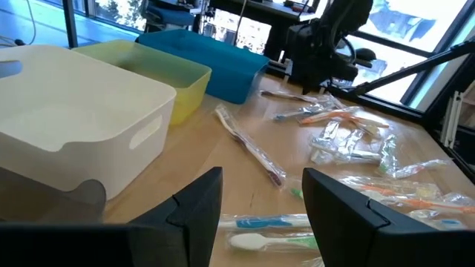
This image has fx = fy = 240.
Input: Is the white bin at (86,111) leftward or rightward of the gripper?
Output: Left.
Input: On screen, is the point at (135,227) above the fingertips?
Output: No.
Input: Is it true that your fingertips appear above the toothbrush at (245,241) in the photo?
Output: Yes.
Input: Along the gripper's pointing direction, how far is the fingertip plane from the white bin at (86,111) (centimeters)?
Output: 23.2 centimeters.
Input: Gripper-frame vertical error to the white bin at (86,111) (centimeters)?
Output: Down: 2.7 centimeters.
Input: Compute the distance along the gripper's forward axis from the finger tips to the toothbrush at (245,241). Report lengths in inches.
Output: 3.0 inches.
